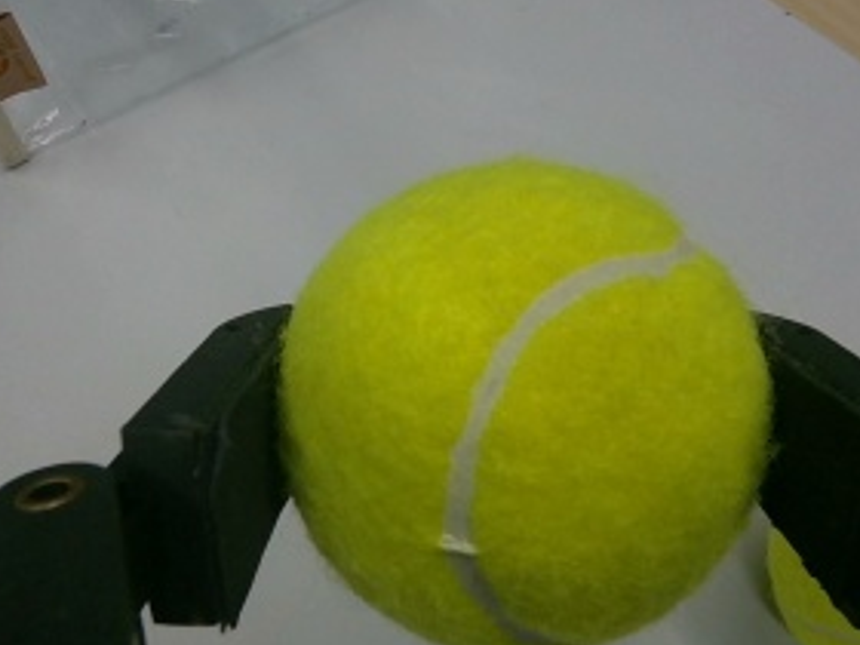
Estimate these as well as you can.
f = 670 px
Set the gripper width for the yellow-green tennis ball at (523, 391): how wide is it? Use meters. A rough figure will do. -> 0.06
